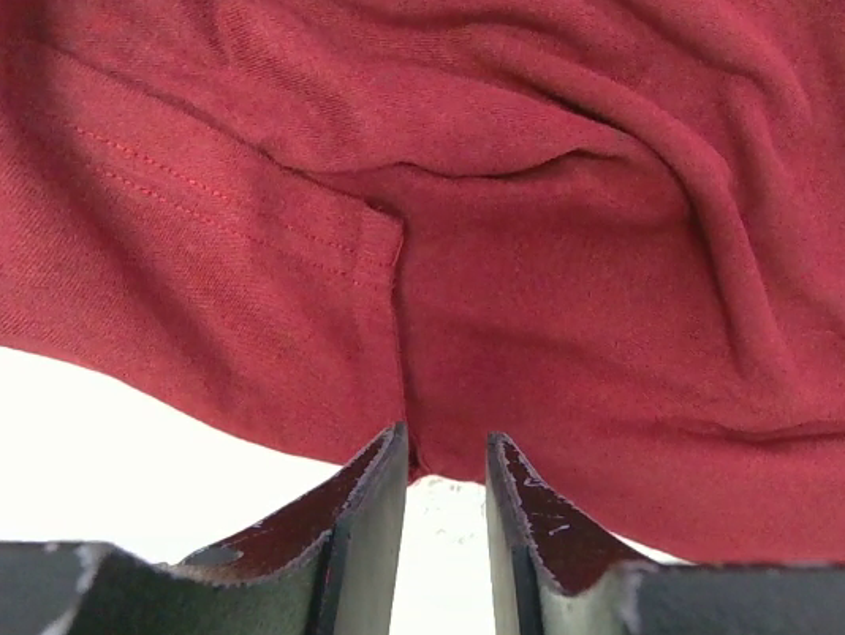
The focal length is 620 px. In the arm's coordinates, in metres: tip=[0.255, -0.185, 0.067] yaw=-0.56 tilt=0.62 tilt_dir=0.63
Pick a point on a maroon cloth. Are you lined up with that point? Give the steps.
Maroon cloth: at (646, 231)
Going straight down, the gripper lands at: (409, 375)
Offset right in the image ≈ 0.078 m
Offset up in the image ≈ 0.044 m
Image right, in the arm's axes = (cos(yaw), sin(yaw)) = (cos(-0.56), sin(-0.56)) = (0.847, -0.531)
Image up, in the arm's axes = (-sin(yaw), cos(yaw)) = (0.531, 0.847)
Move = offset right · image right + offset up · image up = 0.078 · (0.847, -0.531) + 0.044 · (0.531, 0.847) = (0.089, -0.004) m
Goal = tip + move = (0.255, -0.185) + (0.089, -0.004) = (0.344, -0.189) m
Length of the move = √(0.089² + (-0.004)²) = 0.089 m
Lined up (within 0.02 m)? 0.089 ≥ 0.02, so no
